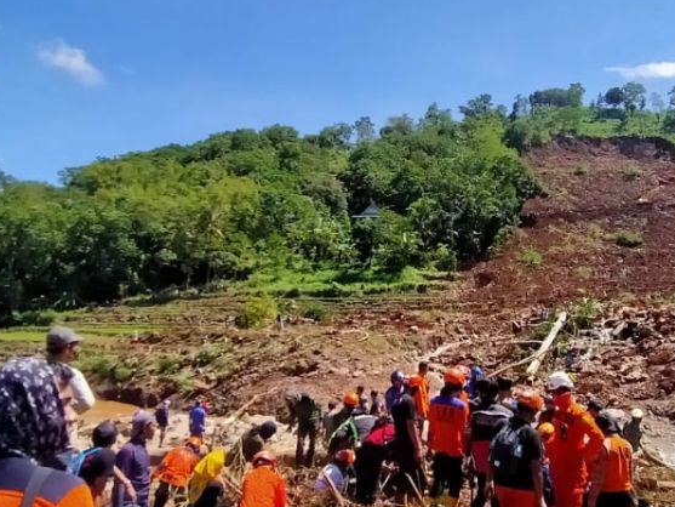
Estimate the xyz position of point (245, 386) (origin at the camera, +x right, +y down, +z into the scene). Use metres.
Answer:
(-2.43, 3.61, 21.17)

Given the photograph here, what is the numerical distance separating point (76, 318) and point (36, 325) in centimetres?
362

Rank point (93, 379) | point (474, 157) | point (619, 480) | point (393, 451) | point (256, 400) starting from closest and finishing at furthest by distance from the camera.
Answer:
1. point (619, 480)
2. point (393, 451)
3. point (256, 400)
4. point (93, 379)
5. point (474, 157)

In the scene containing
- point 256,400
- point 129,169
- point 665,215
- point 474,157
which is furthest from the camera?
point 129,169

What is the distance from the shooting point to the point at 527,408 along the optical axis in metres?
6.34

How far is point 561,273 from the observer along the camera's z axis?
1422 inches

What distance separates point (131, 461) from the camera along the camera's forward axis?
23.4ft

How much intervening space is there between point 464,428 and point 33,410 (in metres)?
5.27

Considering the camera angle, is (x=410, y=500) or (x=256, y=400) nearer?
(x=410, y=500)

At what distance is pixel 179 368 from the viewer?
25.1 meters

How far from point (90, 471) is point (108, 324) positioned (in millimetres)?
36716

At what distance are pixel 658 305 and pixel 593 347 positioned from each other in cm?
639

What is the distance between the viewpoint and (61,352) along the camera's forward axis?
3686mm

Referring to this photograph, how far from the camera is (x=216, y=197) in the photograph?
54.6 meters

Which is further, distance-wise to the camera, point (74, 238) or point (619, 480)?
point (74, 238)

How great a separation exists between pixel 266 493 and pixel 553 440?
240cm

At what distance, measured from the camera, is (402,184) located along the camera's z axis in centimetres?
5897

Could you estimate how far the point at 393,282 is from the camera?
39.2 meters

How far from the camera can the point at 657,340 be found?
57.7 feet

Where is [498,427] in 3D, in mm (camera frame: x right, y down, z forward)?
(1525, 1615, 6822)

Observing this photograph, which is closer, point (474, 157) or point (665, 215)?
point (665, 215)

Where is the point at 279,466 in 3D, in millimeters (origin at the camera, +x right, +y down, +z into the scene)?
(-735, 2893, 10544)

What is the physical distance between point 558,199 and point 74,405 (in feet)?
193
